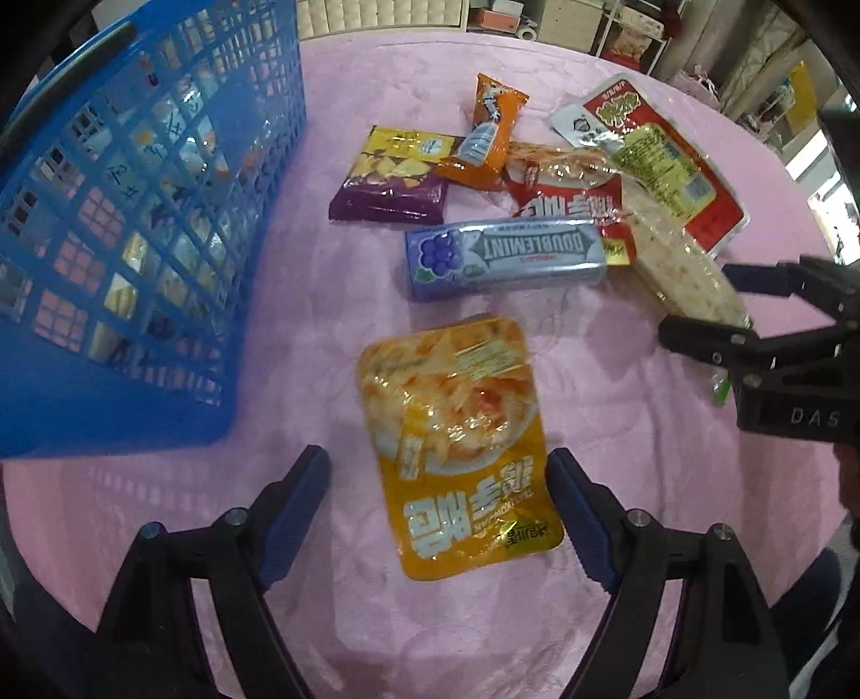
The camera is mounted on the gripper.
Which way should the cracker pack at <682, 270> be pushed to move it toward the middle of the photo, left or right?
left

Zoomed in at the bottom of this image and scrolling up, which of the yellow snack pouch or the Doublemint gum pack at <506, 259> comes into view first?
the yellow snack pouch

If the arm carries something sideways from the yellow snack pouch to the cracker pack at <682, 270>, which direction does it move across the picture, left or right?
right

